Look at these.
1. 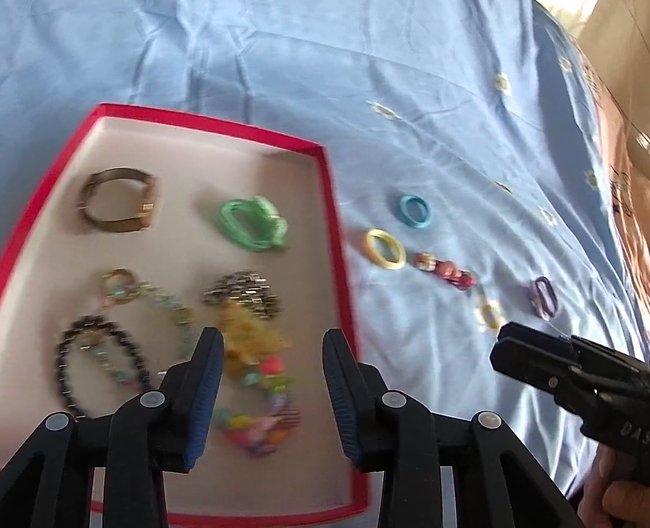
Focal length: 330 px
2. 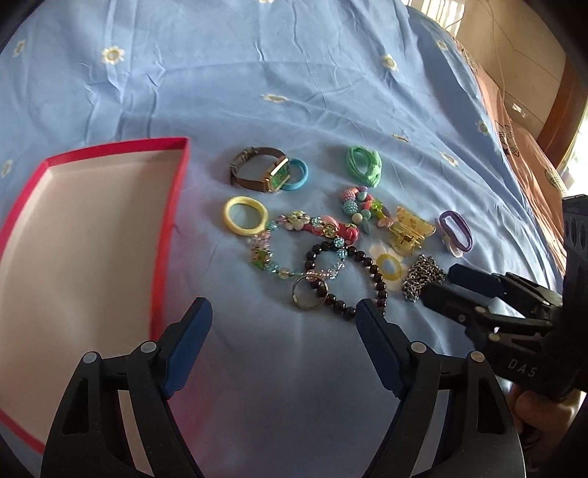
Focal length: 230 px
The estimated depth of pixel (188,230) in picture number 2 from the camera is 17cm.
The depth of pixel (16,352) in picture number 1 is 12cm.
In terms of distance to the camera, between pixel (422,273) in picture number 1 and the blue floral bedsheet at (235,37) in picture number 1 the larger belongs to the blue floral bedsheet at (235,37) in picture number 1.
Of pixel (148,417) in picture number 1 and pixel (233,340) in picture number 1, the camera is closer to pixel (148,417) in picture number 1.
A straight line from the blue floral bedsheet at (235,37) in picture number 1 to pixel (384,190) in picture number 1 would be 29cm long.
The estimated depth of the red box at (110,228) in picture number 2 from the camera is 15cm.
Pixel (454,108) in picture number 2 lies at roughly 41cm from the camera.
